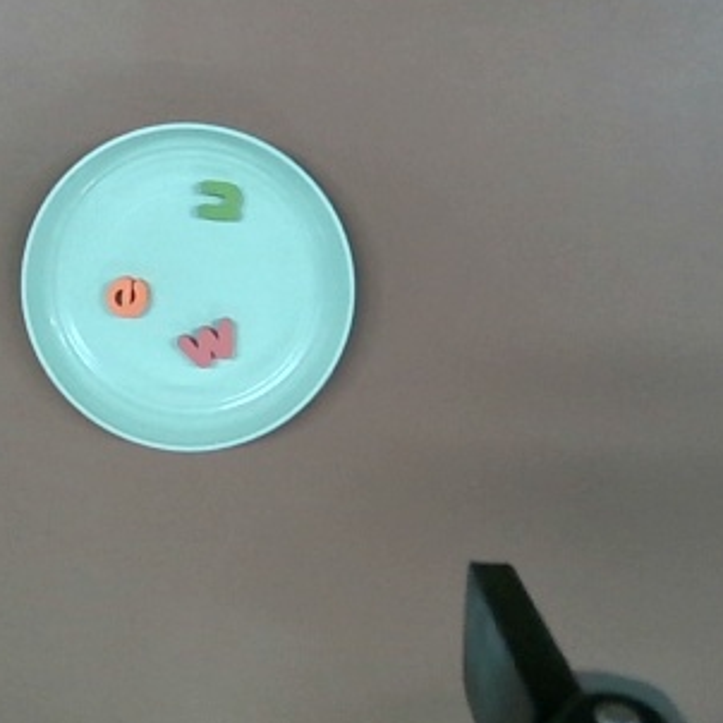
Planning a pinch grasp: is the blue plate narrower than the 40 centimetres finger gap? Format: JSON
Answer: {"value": true}
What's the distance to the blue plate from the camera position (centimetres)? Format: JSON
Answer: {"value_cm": 56.5}
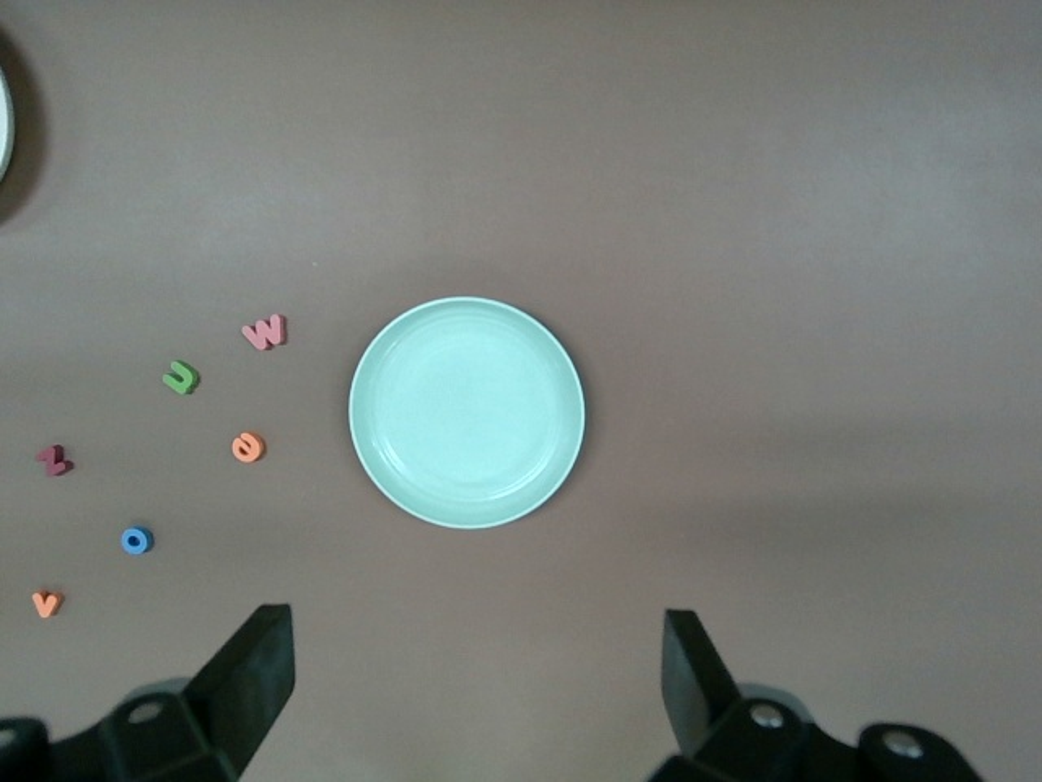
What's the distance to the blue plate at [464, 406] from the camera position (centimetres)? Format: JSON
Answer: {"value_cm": 55.0}
